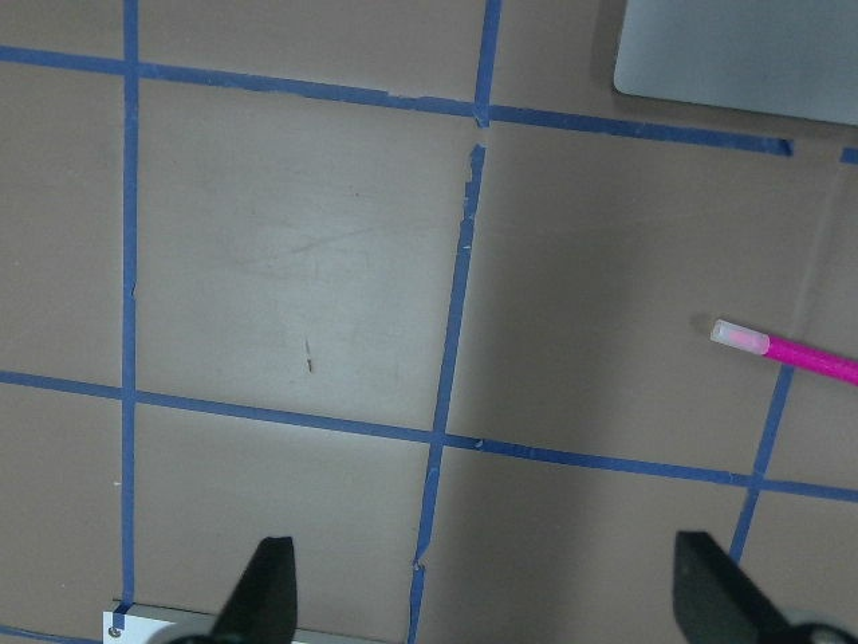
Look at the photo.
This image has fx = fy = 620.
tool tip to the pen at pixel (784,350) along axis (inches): 10.6
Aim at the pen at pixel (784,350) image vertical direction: up
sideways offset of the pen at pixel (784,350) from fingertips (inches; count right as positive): 9.1
